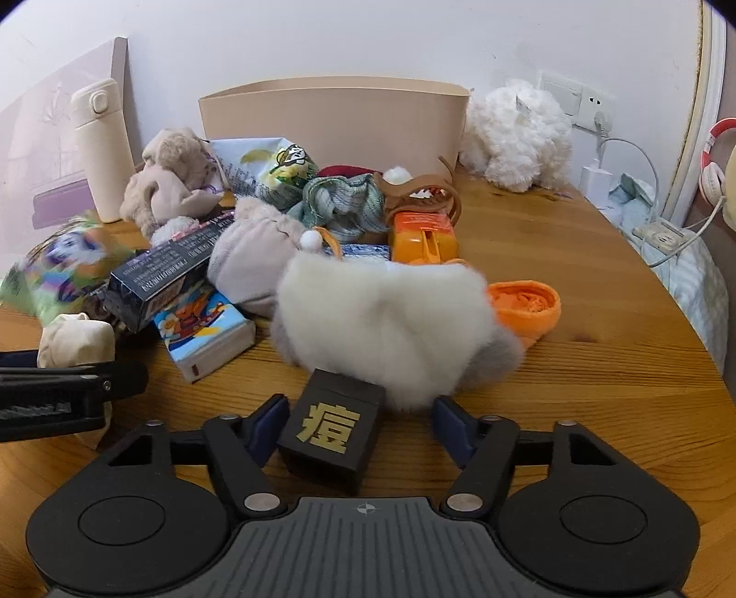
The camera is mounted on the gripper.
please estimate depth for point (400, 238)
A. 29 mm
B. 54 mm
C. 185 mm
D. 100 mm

C

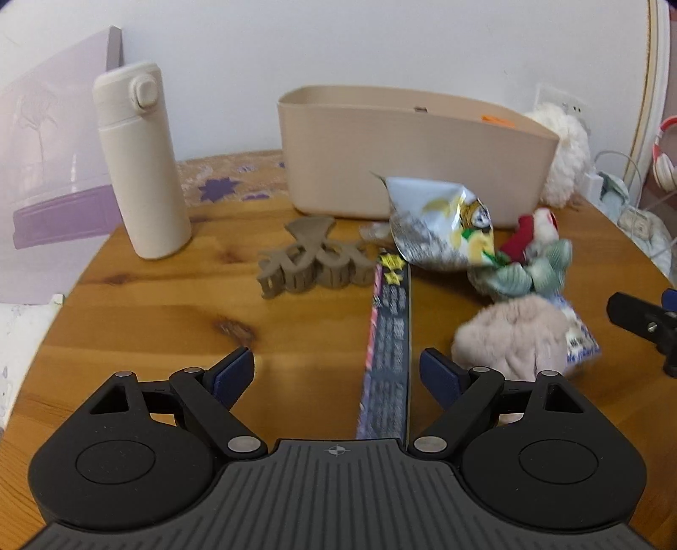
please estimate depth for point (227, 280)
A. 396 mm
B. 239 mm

B

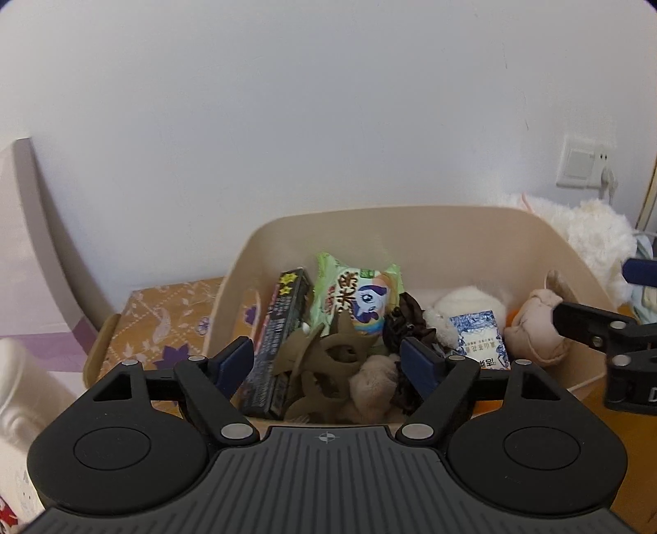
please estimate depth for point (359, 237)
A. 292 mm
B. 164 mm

A

